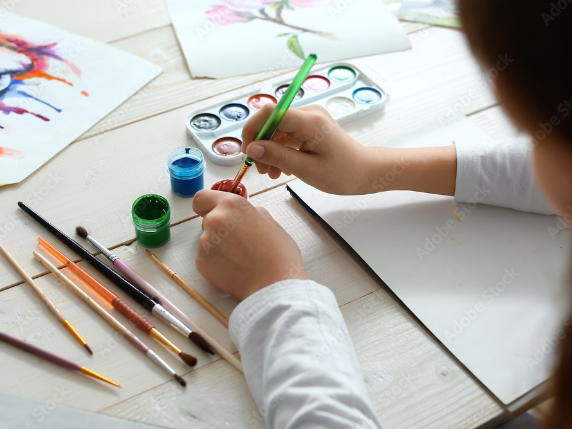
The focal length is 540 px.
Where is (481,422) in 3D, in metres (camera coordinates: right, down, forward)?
(0.21, 0.22, 0.57)

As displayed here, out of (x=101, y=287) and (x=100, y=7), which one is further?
(x=100, y=7)

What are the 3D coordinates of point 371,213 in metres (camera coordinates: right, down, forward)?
(0.13, 0.00, 0.80)

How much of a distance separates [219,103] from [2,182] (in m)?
0.37

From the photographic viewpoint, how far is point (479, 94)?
3.36 feet

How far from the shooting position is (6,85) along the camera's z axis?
3.15ft

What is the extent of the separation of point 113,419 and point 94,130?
1.71 feet

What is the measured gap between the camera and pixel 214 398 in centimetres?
59

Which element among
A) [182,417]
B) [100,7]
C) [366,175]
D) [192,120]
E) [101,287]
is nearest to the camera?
[182,417]

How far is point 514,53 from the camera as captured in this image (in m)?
0.48

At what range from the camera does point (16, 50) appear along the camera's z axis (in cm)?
103

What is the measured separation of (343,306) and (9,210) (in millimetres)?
496

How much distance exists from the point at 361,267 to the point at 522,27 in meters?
0.37

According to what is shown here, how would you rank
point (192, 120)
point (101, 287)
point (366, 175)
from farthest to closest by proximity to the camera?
point (192, 120), point (366, 175), point (101, 287)

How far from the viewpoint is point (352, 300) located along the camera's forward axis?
69 centimetres

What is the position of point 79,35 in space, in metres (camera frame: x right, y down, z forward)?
(-0.42, -0.37, 1.12)

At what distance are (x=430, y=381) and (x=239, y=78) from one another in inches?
26.5

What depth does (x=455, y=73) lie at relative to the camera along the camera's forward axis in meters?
1.08

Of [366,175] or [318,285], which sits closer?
[318,285]

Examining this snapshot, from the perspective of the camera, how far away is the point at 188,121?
932 millimetres

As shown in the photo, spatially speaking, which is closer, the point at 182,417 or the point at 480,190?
the point at 182,417

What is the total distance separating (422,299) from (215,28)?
0.76m

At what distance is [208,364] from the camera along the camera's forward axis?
62 centimetres
